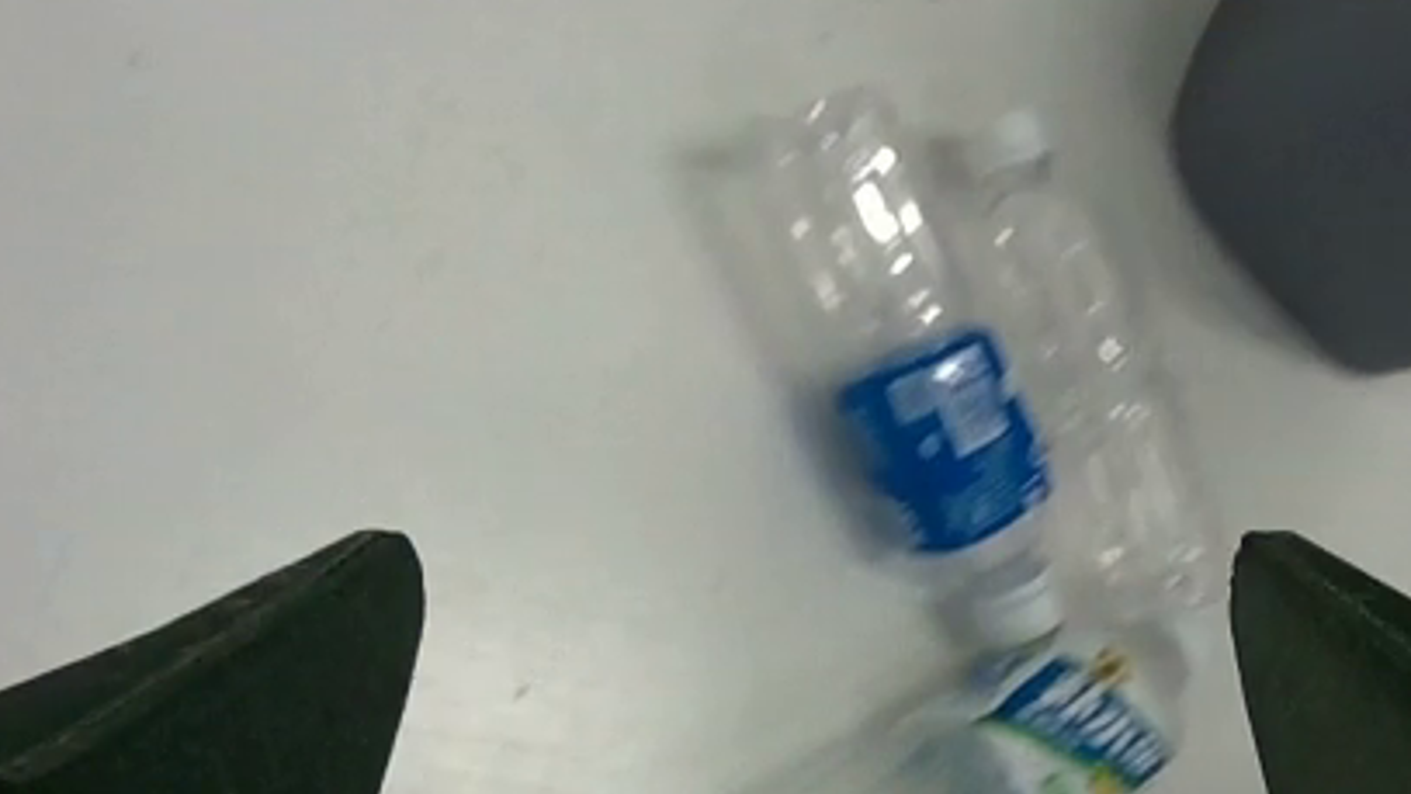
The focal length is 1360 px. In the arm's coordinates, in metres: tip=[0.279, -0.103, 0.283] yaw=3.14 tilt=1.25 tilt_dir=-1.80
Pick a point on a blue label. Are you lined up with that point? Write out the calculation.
Blue label: at (941, 424)
Spot straight below the gripper: (272, 720)
Offset right in the image: about 0.195 m
Offset up in the image: about 0.104 m
Image right, in the arm's axes = (cos(yaw), sin(yaw)) = (cos(3.14), sin(3.14)) = (-1.000, 0.002)
Image up, in the arm's axes = (-sin(yaw), cos(yaw)) = (-0.002, -1.000)
Move = offset right * image right + offset up * image up = 0.195 * (-1.000, 0.002) + 0.104 * (-0.002, -1.000) = (-0.195, -0.104) m
Goal = tip + move = (0.279, -0.103) + (-0.195, -0.104) = (0.084, -0.207) m
Distance to move = sqrt((-0.195)^2 + (-0.104)^2) = 0.221 m
Lined up (within 0.02 m)? 0.221 >= 0.02, so no
